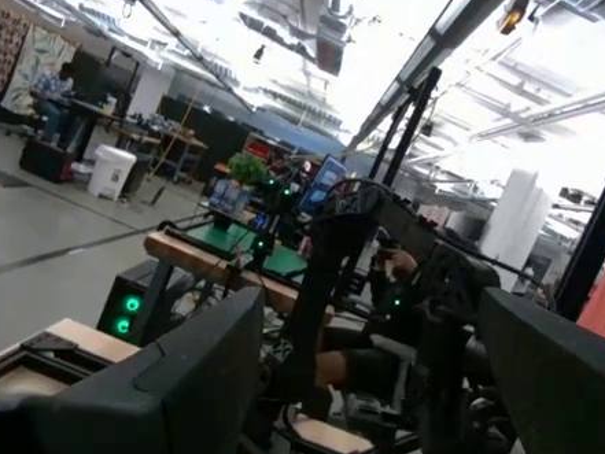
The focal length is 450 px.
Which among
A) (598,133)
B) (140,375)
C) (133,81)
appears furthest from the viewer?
(133,81)

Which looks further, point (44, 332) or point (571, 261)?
point (44, 332)

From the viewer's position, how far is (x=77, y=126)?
542.7 cm

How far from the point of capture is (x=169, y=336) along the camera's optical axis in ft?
0.257

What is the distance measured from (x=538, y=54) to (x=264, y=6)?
3.124 meters

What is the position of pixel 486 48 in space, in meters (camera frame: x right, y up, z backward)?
(1.638, 1.588, -3.830)

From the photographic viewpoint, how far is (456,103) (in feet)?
17.337

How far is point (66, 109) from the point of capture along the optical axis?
5.311 meters

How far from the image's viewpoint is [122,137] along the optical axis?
5804mm

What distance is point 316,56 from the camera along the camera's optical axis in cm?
529.7

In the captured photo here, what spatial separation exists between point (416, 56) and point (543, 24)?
1.112 meters

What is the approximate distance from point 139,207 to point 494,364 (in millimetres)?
5829

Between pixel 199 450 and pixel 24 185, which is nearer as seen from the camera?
pixel 199 450

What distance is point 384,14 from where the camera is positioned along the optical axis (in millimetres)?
4337

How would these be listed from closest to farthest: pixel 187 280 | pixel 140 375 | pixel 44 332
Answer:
pixel 140 375, pixel 44 332, pixel 187 280

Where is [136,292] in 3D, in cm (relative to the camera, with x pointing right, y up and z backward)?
(-79.8, -32.0, -221.0)

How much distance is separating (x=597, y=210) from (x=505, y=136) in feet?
16.779

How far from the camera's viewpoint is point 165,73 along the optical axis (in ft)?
19.192

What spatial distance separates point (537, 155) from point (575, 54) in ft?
5.809

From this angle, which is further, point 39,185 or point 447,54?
point 39,185

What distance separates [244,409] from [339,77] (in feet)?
18.790

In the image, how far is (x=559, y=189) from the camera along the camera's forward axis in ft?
15.816

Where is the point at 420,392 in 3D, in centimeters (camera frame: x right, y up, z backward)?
(13.0, -18.2, -47.4)
